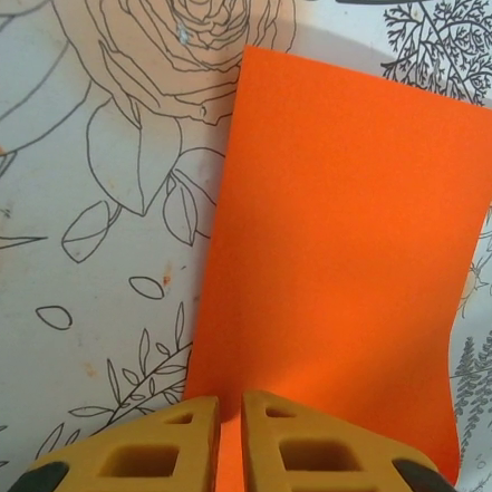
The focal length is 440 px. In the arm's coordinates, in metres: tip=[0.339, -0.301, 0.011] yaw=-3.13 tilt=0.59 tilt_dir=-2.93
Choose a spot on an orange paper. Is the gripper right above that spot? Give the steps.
Orange paper: at (359, 183)
Where the gripper would land: (224, 410)
Gap right in the picture: about 0.035 m
Gap up in the picture: about 0.046 m
Picture right, in the arm's axes = (cos(yaw), sin(yaw)) = (cos(-3.13), sin(-3.13)) = (-1.000, -0.012)
Picture up, in the arm's axes = (-sin(yaw), cos(yaw)) = (0.012, -1.000)
Move = gap right * picture right + gap up * picture up = 0.035 * (-1.000, -0.012) + 0.046 * (0.012, -1.000) = (-0.034, -0.046) m
Target = tip + move = (0.339, -0.301) + (-0.034, -0.046) = (0.305, -0.347) m
Length of the move = sqrt((-0.034)^2 + (-0.046)^2) = 0.057 m
Lined up (within 0.02 m)? 0.057 >= 0.02, so no
